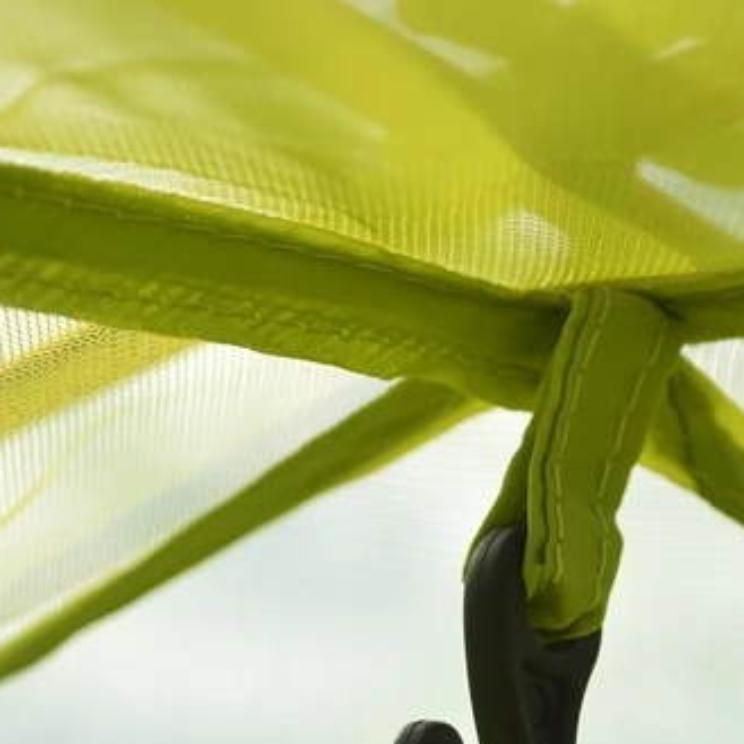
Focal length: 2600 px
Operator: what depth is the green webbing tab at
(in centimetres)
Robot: Close to 27.3 centimetres.
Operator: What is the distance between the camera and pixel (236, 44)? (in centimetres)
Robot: Depth: 23.8 centimetres.
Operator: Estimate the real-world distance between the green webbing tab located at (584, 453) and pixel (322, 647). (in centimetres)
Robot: Roughly 7.9 centimetres.
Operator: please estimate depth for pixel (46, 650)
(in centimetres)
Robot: Somewhere near 33.7 centimetres.
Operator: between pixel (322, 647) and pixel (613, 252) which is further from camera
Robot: Pixel (322, 647) is farther.
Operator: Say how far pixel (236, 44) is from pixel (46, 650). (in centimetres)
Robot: It comes to 12.0 centimetres.
